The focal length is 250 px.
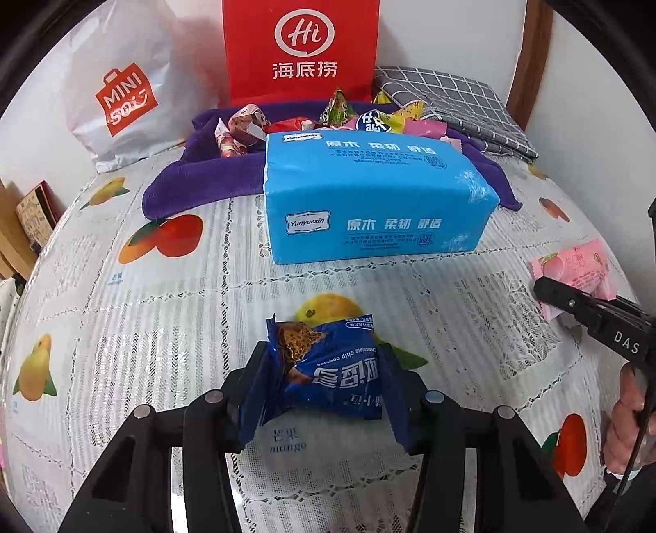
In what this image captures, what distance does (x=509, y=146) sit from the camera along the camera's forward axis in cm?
31.9

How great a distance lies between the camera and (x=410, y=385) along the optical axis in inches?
3.10

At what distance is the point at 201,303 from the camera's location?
142mm

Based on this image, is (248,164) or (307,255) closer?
(307,255)

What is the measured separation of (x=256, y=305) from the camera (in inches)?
5.63

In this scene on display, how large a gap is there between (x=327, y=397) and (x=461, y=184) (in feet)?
0.467

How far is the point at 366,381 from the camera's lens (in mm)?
97

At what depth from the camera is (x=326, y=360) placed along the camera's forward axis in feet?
0.322

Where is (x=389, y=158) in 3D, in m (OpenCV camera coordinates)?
(0.040, -0.077, 0.136)

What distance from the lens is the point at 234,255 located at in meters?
0.165

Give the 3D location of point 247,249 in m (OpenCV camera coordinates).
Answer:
(-0.052, -0.024, 0.169)

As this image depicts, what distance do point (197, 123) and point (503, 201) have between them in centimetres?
41.5

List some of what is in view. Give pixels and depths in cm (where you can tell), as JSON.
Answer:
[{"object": "red paper bag", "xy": [304, 49]}, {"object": "blue tissue pack", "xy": [369, 197], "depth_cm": 12.9}, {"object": "dark blue chocolate-chip cookie packet", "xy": [340, 377], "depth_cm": 9.6}, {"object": "folded grey checked cloth", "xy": [451, 99], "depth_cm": 35.2}, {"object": "white Miniso bag", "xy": [123, 94]}, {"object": "fruit-print tablecloth", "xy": [164, 328], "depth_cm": 12.9}]

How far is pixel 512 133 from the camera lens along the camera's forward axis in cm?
33.7

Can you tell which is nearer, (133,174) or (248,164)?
(248,164)

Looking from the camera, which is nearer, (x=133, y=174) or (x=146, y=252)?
(x=146, y=252)

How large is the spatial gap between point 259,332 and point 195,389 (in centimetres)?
4.7

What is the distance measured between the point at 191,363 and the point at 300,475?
0.080 meters
